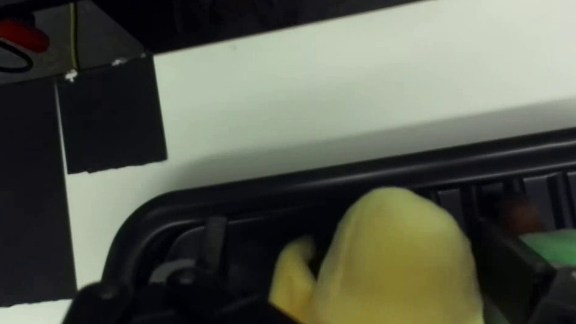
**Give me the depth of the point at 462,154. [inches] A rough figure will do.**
7

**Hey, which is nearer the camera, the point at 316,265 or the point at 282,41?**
point at 316,265

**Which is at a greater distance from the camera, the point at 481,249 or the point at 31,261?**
point at 31,261

